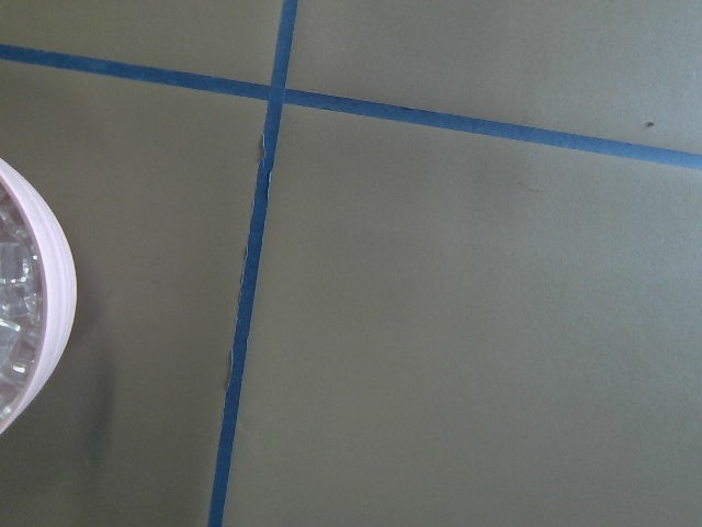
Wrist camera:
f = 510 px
**Question:** Between point (528, 416) and point (6, 33), what's the distance? Give it in centimetres.
**Answer:** It's about 44.3 centimeters.

**Question:** I'd like the distance from the camera to point (528, 416). Give it in centimetres.
**Answer:** It's about 36.0 centimeters away.

**Question:** From where this photo was taken, how far away is point (566, 482)? Give it in centimetres.
**Answer:** The camera is 36.2 centimeters from point (566, 482).

**Question:** Not the pixel distance, the real one: how far is point (566, 482) from point (202, 365)? Give it in centimetres.
**Answer:** roughly 27.1 centimeters

**Question:** What's the distance to point (87, 405) from the camera position? Give it in centimetres.
**Answer:** The camera is 34.7 centimeters from point (87, 405).

**Question:** Estimate depth: point (202, 365). Give it in centimetres.
**Answer:** Somewhere near 35.0 centimeters.

**Question:** For this image, determine the depth of point (240, 34). Give it in centimetres.
**Answer:** Point (240, 34) sits about 34.2 centimeters away.

